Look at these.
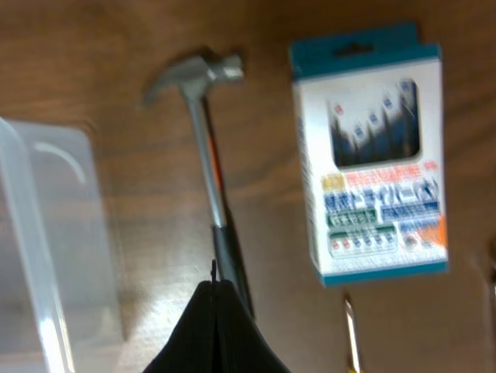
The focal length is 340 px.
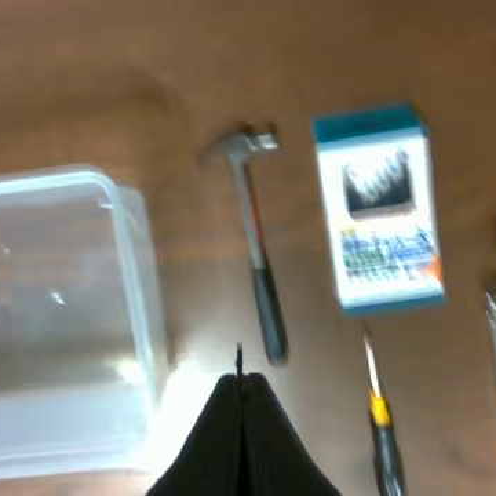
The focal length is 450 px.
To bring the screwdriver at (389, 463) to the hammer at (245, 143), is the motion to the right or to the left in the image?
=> left
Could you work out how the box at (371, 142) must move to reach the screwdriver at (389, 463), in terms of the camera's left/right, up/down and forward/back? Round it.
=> right by 1 inch, down by 10 inches, forward by 1 inch
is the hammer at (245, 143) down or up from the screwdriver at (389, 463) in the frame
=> up
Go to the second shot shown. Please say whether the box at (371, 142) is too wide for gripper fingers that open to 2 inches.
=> yes
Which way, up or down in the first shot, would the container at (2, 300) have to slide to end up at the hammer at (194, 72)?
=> up
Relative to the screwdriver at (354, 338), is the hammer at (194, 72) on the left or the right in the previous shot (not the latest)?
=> left
